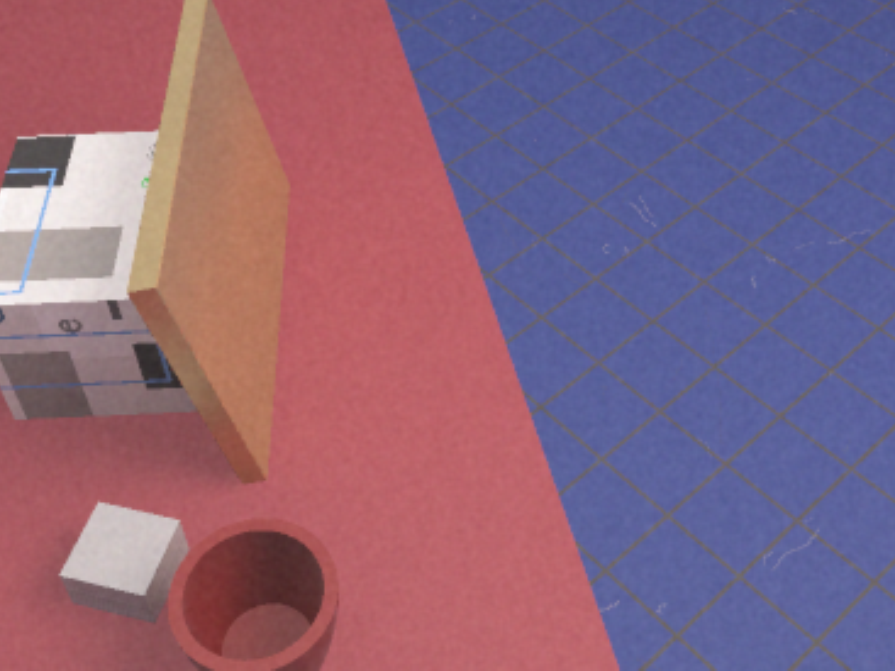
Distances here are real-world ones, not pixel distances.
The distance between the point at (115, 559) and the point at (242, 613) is 4.6 cm.
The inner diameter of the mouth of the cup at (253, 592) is 4.3 cm.
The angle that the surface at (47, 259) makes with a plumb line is 90 degrees.
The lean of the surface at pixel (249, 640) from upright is 90 degrees.
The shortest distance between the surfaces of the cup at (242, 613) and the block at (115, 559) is 1.9 cm.
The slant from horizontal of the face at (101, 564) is 0 degrees.
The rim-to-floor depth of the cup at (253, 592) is 3.5 cm.
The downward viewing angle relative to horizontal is 50 degrees.
